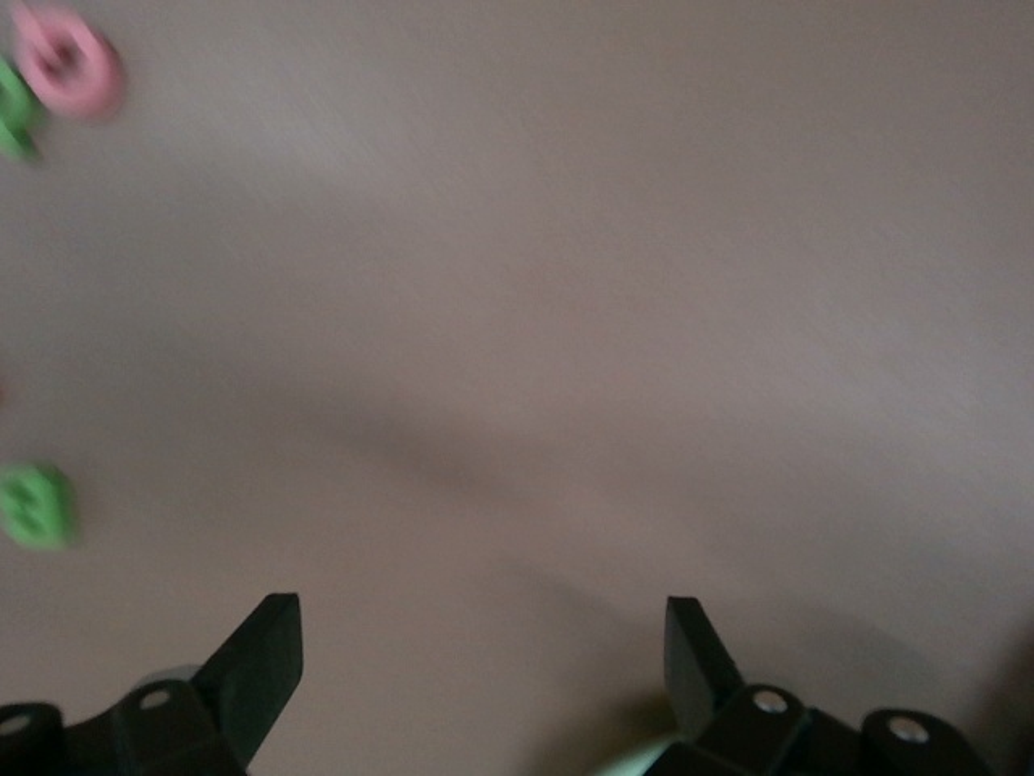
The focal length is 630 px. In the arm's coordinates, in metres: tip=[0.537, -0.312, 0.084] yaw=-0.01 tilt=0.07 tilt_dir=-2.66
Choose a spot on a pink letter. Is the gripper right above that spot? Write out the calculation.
Pink letter: pixel (67, 60)
Going straight down, the gripper lands at: (510, 521)
Error right in the picture ~ -0.167 m
Error up in the picture ~ 0.182 m
Picture right, in the arm's axes = (cos(yaw), sin(yaw)) = (cos(-0.01), sin(-0.01)) = (1.000, -0.010)
Picture up, in the arm's axes = (-sin(yaw), cos(yaw)) = (0.010, 1.000)
Move = error right * picture right + error up * picture up = -0.167 * (1.000, -0.010) + 0.182 * (0.010, 1.000) = (-0.165, 0.184) m
Goal = tip + move = (0.537, -0.312) + (-0.165, 0.184) = (0.372, -0.128) m
Distance to move = sqrt((-0.165)**2 + 0.184**2) = 0.247 m
Lined up (within 0.02 m)? 0.247 >= 0.02, so no
